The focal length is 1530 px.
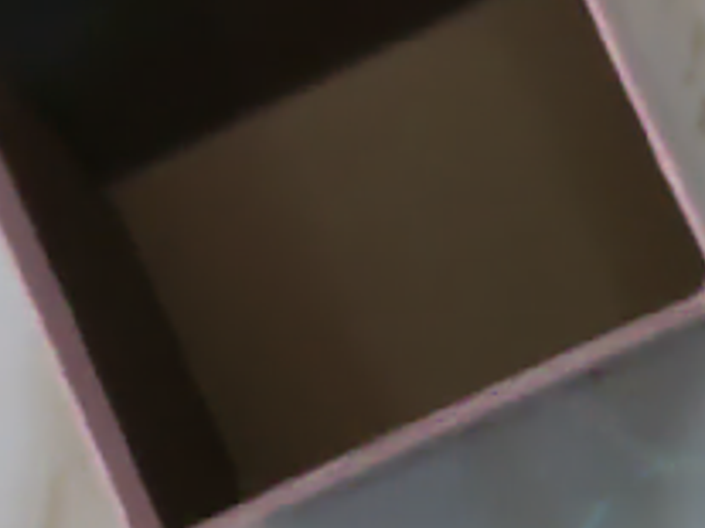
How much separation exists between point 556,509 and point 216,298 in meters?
0.106

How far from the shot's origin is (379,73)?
0.410 metres

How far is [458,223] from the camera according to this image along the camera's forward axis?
402mm

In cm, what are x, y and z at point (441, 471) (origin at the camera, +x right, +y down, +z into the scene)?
(2.2, 5.4, 40.1)

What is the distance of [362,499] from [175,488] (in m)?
0.054

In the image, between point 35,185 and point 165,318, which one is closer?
point 35,185

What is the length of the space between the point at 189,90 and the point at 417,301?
0.082m

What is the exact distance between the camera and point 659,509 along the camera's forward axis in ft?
1.262

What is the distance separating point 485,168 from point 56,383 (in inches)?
5.11

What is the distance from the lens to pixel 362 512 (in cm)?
40.7

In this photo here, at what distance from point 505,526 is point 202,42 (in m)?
0.150

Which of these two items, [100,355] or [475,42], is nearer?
[100,355]

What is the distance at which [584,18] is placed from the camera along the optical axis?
0.395m

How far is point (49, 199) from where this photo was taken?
0.393m

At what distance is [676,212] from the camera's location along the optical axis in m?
0.386

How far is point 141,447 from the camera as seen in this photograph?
0.372 m

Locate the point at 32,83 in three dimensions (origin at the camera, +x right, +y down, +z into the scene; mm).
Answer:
(-79, -45, 418)

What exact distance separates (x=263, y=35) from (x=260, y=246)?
5.5cm

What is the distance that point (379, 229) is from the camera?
40.8 cm

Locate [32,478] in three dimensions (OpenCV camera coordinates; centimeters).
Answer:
(-8.4, 5.8, 43.3)
